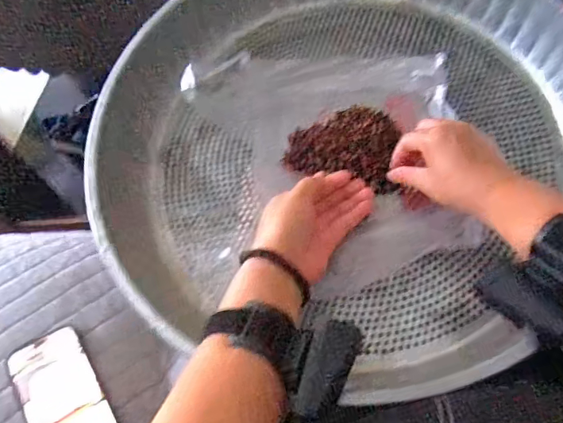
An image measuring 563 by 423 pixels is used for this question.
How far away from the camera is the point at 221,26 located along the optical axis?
56.6 centimetres

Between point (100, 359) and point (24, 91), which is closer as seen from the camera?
point (100, 359)

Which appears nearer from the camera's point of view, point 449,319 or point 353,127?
point 449,319

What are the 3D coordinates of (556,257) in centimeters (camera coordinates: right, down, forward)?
(19.4, 3.2, 29.9)

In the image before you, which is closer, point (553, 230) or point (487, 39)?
point (553, 230)

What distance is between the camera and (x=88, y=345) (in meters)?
0.535

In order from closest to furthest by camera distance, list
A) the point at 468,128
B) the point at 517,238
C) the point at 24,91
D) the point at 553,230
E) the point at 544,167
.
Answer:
the point at 553,230 < the point at 517,238 < the point at 468,128 < the point at 544,167 < the point at 24,91

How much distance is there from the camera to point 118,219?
48.3 centimetres

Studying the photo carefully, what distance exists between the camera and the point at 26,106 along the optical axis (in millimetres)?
1495

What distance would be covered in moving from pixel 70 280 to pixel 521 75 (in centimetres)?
60.2

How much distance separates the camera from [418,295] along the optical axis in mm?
417

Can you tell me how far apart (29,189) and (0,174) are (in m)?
0.065

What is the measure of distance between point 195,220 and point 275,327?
0.206m

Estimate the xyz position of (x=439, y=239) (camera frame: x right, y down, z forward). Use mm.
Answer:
(157, 28, 429)

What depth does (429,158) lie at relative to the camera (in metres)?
0.399

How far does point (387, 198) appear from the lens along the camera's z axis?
46.3 cm

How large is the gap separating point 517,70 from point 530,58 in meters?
0.017

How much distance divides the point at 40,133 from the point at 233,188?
82.1 centimetres

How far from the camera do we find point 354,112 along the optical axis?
1.625 feet

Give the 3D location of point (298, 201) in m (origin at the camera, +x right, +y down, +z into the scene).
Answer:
(0.017, -0.008, 0.386)

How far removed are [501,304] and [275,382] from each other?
0.178 meters

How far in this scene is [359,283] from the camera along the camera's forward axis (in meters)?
0.429

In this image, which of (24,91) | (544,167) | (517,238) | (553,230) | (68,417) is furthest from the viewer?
(24,91)
